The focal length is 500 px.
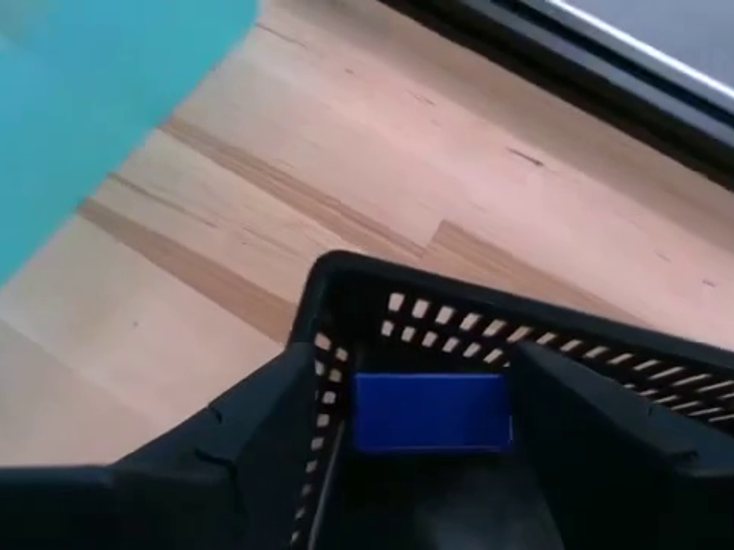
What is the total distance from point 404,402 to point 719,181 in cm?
16.3

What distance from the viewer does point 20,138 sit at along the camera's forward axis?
18.9 cm

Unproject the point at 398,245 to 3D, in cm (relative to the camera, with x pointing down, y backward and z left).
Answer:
(-1.1, -18.1, -1.2)

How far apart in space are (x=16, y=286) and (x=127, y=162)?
2.31 inches

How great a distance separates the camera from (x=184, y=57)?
19.4 cm

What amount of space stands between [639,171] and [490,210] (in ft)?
0.20

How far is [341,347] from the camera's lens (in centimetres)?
15.3

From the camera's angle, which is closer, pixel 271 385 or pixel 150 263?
pixel 271 385

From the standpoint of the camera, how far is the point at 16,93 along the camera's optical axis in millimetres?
194

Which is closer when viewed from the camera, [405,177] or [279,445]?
[279,445]

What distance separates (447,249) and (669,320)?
83 millimetres

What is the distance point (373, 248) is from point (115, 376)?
9.9 centimetres

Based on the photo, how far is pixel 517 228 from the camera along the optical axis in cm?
18.2

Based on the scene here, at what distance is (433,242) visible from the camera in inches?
7.13

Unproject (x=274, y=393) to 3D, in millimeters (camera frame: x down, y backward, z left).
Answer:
(19, -78, 15)

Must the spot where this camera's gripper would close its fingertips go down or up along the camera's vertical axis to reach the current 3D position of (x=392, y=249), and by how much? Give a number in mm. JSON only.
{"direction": "up", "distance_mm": 28}

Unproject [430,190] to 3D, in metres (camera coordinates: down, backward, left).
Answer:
(-0.032, -0.186, -0.024)

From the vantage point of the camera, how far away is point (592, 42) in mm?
183

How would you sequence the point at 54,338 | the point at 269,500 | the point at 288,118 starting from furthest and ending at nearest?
1. the point at 288,118
2. the point at 54,338
3. the point at 269,500

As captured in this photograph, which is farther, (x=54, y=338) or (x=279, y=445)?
(x=54, y=338)

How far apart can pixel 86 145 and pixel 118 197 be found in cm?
2.5

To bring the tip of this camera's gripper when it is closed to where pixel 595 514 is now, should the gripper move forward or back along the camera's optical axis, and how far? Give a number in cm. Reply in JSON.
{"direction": "back", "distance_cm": 3.6}

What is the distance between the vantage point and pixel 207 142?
0.19 metres

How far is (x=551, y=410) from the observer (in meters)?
0.09

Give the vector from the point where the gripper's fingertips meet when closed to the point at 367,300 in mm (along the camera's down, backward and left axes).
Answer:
(-12, -24, 12)

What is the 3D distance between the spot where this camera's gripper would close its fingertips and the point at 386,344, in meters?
0.05

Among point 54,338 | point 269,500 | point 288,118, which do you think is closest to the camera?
point 269,500
